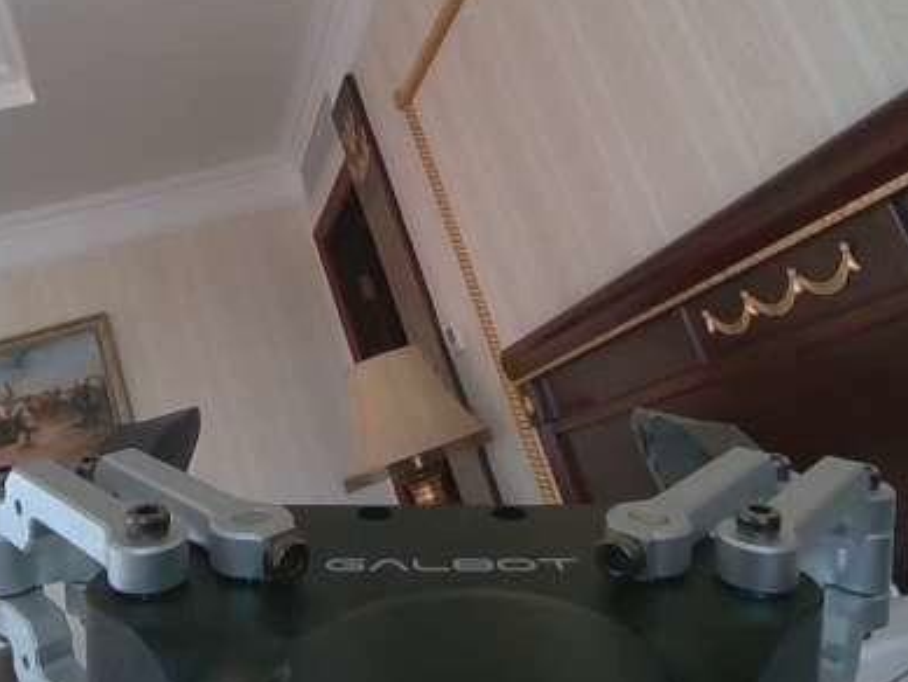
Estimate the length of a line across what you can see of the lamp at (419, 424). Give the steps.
Physical span ≈ 34.8 cm
Opposite edges: (356, 426), (482, 423)
Span in pixels = √((482 - 356)² + (426 - 423)²) = 126 px
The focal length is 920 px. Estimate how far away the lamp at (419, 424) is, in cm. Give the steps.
Depth = focal length × physical span / span in pixels = 920 × 34.8 / 126 = 254.1 cm
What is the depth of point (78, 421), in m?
3.65
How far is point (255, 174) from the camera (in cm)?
414.1
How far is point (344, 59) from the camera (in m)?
3.10
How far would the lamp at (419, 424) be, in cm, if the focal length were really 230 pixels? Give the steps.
Depth = focal length × physical span / span in pixels = 230 × 34.8 / 126 = 63.5 cm
